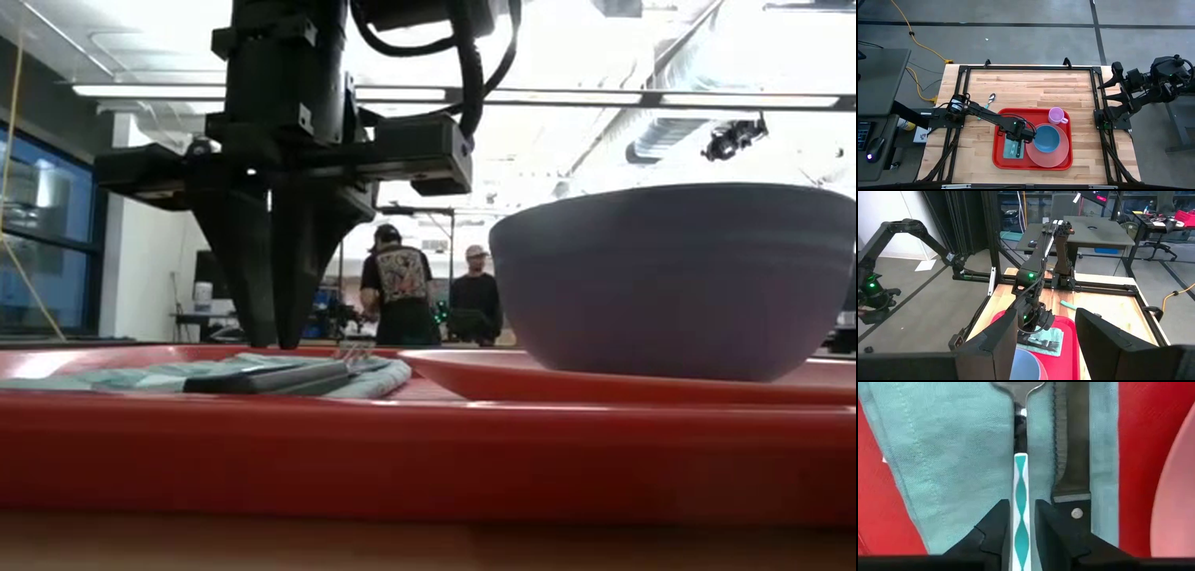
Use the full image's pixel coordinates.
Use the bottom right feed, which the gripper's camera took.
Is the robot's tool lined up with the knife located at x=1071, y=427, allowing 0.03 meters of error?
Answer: No
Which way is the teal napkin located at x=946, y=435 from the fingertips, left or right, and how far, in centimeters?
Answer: Left: 3.8 centimeters
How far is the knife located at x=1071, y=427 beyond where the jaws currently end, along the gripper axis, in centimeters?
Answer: Approx. 1.6 centimeters
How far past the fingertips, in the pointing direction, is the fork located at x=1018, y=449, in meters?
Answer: Approx. 0.016 meters
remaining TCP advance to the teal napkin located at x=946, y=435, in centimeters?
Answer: Approx. 1.4 centimeters
